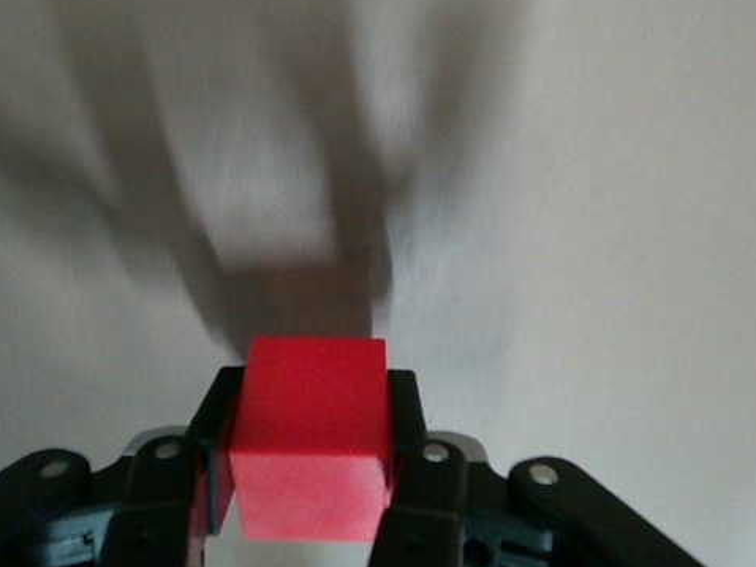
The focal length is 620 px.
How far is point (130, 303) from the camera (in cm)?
16.1
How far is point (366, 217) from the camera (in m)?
0.15
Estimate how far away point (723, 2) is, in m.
0.13
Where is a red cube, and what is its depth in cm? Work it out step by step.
Location: (312, 428)
Edges: (309, 538), (312, 337)
Size in the image = sqrt((312 - 309)^2 + (538 - 337)^2) = 201 px
Real size ≈ 4.4 cm
Depth = focal length * real size / size in the image = 620 * 4.4 / 201 = 13.6 cm
